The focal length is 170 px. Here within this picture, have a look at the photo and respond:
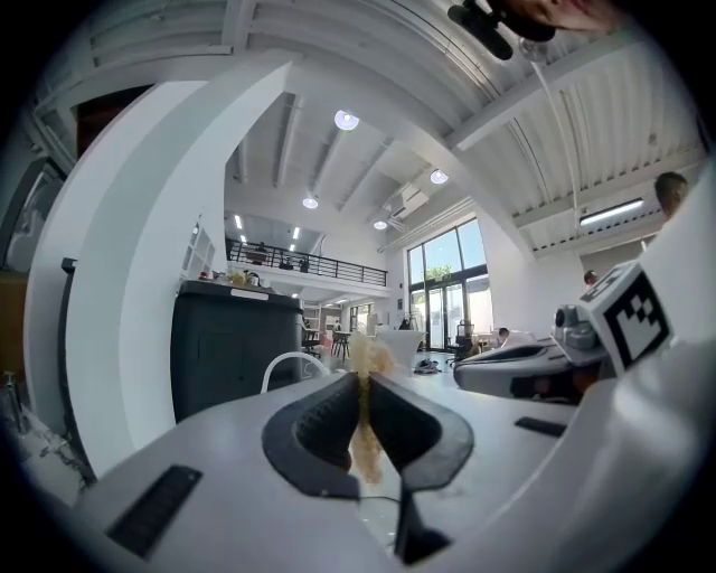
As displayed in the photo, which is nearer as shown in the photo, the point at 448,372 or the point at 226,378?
the point at 226,378

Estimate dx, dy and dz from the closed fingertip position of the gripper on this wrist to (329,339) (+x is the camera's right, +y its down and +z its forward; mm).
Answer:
(-1167, 1957, 5931)

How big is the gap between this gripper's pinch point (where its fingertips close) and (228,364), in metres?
0.635

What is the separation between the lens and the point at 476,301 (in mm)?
4359

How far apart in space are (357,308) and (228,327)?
7.071 meters

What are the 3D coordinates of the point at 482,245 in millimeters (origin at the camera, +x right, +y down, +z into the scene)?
(3680, -1218, 4330)

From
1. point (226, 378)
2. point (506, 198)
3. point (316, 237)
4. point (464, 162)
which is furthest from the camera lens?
point (316, 237)

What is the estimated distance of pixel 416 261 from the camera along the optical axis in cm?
679.6

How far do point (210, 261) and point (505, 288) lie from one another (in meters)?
5.987

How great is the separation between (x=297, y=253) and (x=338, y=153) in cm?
383.7

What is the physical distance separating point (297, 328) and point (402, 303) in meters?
6.398

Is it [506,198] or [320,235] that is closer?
[506,198]

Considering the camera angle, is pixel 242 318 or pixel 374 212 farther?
pixel 374 212

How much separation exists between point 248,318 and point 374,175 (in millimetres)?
5719

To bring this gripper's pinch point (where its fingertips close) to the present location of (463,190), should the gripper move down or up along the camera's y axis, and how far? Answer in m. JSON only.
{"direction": "up", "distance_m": 1.112}

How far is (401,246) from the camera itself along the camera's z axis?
7.196 m

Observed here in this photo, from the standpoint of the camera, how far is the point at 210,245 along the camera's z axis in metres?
1.909

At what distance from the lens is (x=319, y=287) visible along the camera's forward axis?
21.248ft

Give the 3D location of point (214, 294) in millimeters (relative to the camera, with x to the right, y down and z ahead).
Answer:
(-483, 29, 450)

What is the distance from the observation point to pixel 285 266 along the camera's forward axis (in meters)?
6.056

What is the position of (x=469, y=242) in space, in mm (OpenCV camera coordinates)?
(3512, -1415, 4776)

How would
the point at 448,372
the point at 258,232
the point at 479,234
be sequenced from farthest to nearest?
the point at 258,232, the point at 479,234, the point at 448,372

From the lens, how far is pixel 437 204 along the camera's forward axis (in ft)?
16.246

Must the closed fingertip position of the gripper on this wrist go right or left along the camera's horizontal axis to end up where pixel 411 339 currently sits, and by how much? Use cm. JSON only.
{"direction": "right", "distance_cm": 35.0}

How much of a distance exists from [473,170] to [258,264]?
654.1 centimetres

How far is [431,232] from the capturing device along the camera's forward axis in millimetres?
5800

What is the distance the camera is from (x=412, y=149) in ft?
3.854
